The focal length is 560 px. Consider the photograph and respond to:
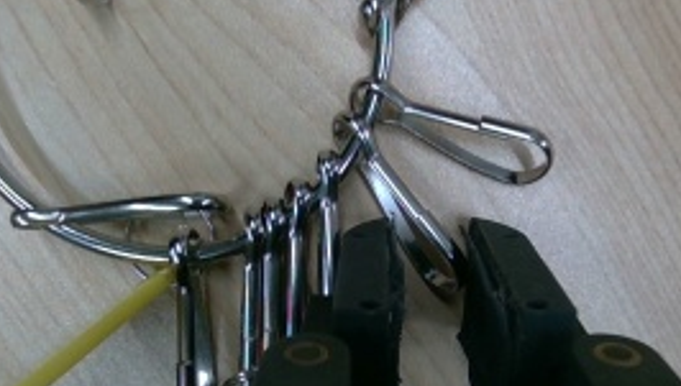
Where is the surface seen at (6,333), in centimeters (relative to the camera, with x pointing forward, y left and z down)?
(11.3, 6.6, 2.8)

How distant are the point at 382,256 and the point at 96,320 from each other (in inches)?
2.53

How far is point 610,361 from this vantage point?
0.06 metres

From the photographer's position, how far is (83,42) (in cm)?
11.1

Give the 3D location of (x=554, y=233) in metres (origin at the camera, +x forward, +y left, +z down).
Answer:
(0.108, -0.043, 0.008)

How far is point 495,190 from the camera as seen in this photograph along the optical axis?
0.356 ft

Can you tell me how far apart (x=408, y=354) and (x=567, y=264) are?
0.121ft

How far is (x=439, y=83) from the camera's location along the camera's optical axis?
108 millimetres

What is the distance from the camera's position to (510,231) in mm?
89

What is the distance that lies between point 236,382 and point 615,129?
0.295ft

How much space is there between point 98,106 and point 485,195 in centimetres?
7.7

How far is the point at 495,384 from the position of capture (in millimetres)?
74

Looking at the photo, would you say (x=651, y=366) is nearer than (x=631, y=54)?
Yes

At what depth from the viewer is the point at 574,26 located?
107 millimetres

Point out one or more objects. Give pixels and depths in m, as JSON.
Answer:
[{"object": "yellow tag", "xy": [34, 384], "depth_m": 0.110}]

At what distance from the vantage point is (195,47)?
0.11 meters

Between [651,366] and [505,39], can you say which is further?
[505,39]
